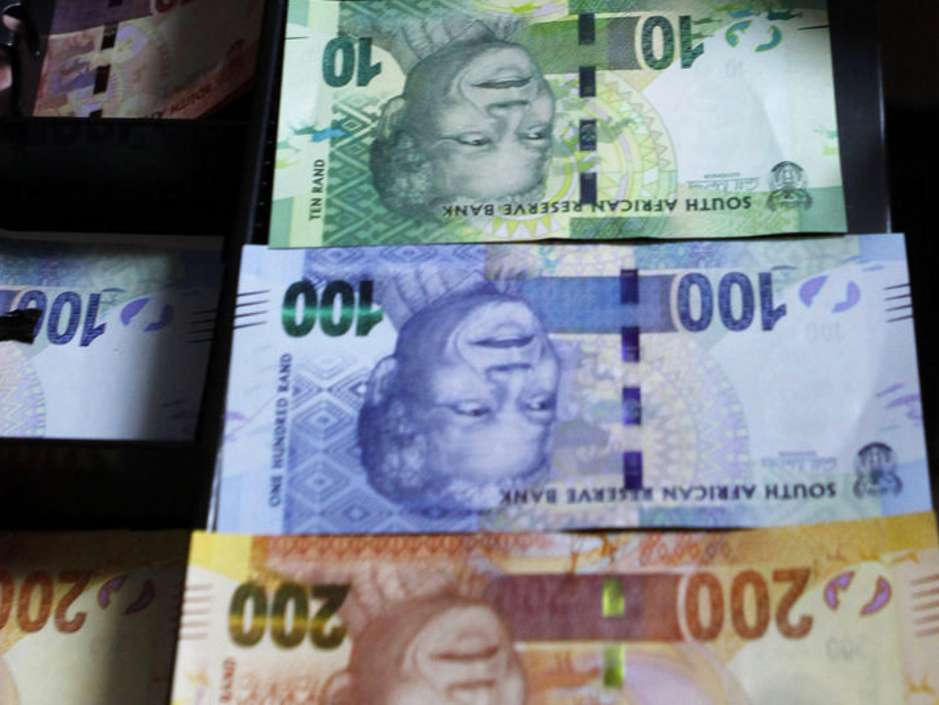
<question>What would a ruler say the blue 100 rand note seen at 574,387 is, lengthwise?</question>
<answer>145 mm</answer>
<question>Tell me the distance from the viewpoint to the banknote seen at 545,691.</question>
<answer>362 mm</answer>
